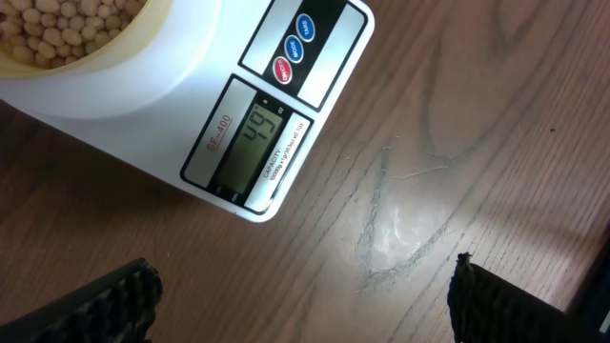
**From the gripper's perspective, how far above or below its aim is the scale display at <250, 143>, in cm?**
up 0.6 cm

